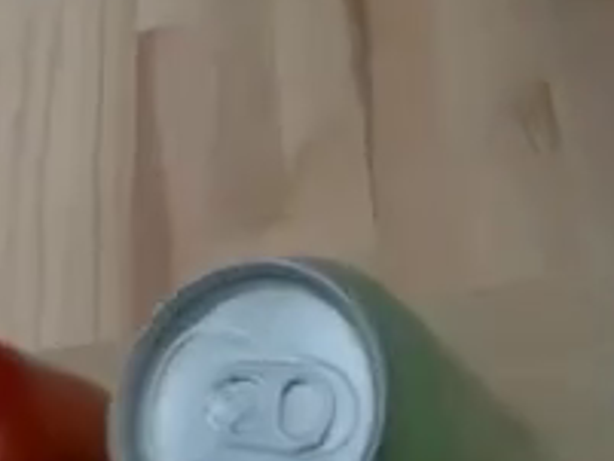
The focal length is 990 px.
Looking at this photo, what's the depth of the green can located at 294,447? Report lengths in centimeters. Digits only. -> 17.5
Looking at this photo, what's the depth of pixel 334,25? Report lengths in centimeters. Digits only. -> 54.7
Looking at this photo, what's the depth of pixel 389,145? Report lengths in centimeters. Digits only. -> 50.5
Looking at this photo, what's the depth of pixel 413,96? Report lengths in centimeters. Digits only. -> 51.0
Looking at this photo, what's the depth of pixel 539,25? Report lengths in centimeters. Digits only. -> 49.6
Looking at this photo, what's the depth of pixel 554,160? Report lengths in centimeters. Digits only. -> 46.7
